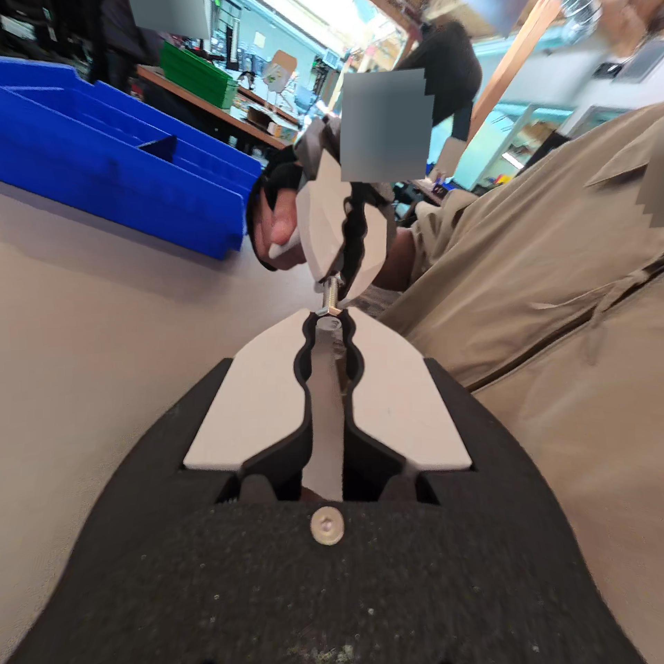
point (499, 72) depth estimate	3.041 metres
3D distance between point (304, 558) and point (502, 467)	0.046 metres
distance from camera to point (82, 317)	0.241 metres
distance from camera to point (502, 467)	0.062 metres
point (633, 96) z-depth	2.815 metres
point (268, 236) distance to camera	0.224 metres
